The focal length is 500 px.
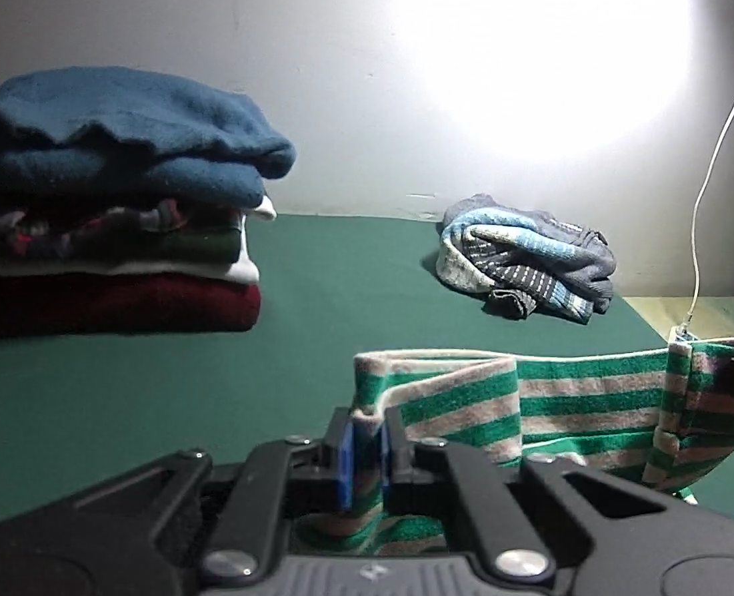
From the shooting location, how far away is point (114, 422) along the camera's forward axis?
0.28 m

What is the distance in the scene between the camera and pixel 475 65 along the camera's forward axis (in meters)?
0.57

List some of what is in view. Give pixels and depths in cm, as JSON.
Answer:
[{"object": "green-and-grey striped garment", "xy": [576, 408], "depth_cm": 20.2}, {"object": "green tabletop", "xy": [96, 381], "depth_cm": 30.8}]

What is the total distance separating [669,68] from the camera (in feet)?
2.12

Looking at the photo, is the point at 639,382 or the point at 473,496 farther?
the point at 639,382

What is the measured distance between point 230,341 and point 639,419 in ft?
0.96

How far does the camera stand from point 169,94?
14.57 inches

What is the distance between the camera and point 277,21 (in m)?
0.47

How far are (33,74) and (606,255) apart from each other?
669mm

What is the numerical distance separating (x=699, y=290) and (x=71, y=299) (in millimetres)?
1275

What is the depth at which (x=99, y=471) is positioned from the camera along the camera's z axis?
25.1 cm

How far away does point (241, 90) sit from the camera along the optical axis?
1.635 ft

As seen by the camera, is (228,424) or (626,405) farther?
(228,424)

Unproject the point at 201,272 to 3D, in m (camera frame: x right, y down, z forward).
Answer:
(-0.124, -0.019, 0.359)

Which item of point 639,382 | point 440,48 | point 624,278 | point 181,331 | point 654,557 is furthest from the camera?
point 624,278

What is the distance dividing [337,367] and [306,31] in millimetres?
361

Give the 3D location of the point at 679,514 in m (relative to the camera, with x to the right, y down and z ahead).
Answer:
(0.050, 0.035, 0.063)

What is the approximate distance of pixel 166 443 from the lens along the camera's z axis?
283 mm
